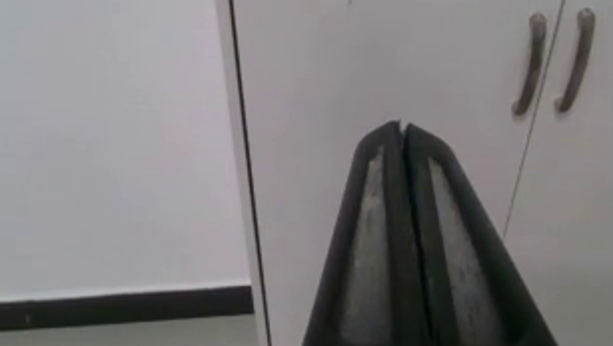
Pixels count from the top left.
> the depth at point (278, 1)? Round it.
18 inches
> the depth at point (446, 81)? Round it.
20 inches
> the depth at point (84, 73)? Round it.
32 inches
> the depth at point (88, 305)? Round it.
42 inches
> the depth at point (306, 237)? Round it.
24 inches
